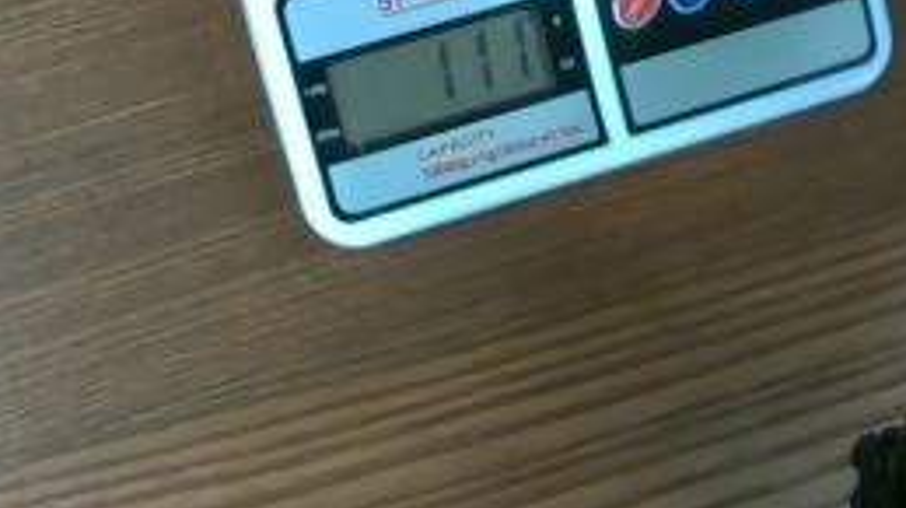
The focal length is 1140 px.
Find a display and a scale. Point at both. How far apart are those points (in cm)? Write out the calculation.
Display: at (473, 68), depth ~ 26.4 cm
Scale: at (543, 12), depth ~ 26.5 cm
Gap across the image ~ 2.1 cm
Depth gap = 26.5 - 26.4 = 0.1 cm
Distance = sqrt(gap across the image**2 + depth gap**2) = sqrt(2.1**2 + 0.1**2) = 2.1 cm
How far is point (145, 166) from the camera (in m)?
0.272
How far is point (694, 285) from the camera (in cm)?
28.7
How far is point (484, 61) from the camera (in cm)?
26.4
